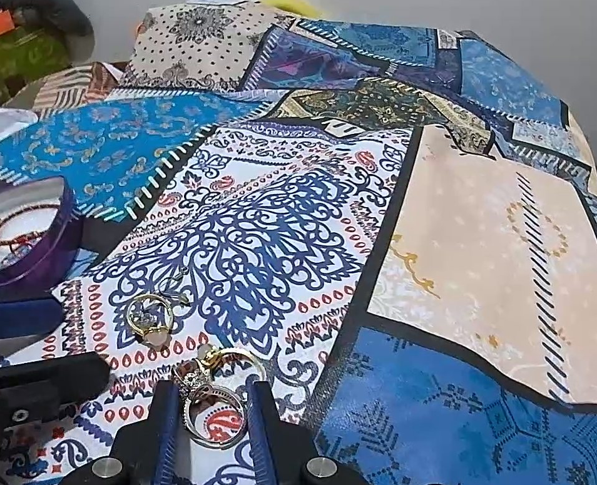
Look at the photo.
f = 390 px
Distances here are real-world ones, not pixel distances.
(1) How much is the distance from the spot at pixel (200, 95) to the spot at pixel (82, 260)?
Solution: 11.4 inches.
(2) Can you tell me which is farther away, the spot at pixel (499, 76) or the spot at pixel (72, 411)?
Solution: The spot at pixel (499, 76).
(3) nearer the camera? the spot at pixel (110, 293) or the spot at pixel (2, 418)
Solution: The spot at pixel (2, 418).
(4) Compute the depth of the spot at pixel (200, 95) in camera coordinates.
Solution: 17.1 inches.
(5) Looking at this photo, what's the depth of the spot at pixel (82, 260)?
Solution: 8.6 inches.
